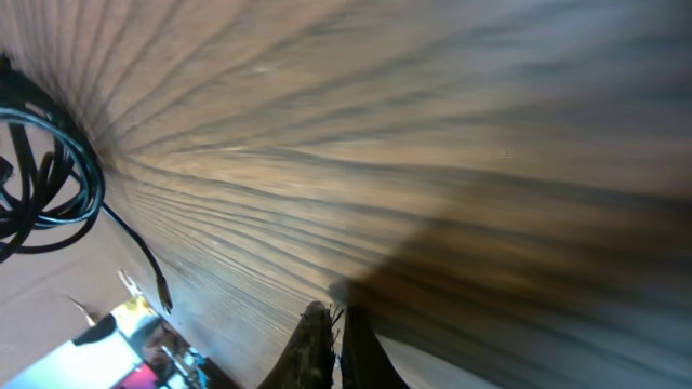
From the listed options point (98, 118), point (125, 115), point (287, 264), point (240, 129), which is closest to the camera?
point (240, 129)

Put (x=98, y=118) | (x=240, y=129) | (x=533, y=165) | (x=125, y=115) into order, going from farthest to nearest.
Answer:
(x=98, y=118) > (x=125, y=115) > (x=240, y=129) > (x=533, y=165)

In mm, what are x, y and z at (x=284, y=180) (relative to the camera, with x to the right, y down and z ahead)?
(-13, -3, 81)

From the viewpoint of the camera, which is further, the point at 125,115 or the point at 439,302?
the point at 125,115

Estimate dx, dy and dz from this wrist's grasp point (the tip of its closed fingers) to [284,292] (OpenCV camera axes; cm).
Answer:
(-2.1, 0.1, 3.0)

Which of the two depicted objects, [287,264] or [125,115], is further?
[125,115]

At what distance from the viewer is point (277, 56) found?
60 millimetres

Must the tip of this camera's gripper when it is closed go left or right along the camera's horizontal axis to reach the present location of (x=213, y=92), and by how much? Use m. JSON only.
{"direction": "left", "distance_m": 0.030}

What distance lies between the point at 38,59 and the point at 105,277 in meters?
0.789

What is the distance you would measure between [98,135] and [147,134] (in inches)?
3.33

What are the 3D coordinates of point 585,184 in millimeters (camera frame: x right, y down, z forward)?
(26, -1, 38)

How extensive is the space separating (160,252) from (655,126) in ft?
0.997

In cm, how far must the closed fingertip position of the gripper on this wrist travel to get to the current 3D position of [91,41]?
12.3

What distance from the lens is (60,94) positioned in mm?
203

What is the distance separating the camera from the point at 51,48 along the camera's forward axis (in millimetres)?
156

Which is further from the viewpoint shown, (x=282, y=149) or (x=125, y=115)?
(x=125, y=115)

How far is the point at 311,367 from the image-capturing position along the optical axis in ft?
0.198

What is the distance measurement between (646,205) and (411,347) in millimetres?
63

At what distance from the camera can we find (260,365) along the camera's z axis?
251 millimetres

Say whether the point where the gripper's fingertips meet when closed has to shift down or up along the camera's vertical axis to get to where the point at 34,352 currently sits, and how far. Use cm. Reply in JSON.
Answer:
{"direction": "down", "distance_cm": 30.3}

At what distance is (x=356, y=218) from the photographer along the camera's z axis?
70 millimetres

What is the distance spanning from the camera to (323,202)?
0.075 meters

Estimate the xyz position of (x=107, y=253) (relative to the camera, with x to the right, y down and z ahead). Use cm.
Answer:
(-55.2, 14.3, 81.5)

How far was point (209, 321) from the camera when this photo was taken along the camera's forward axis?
1.007 feet

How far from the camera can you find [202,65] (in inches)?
3.05

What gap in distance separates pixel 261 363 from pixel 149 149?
17.3 centimetres

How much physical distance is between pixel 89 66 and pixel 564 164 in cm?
16.3
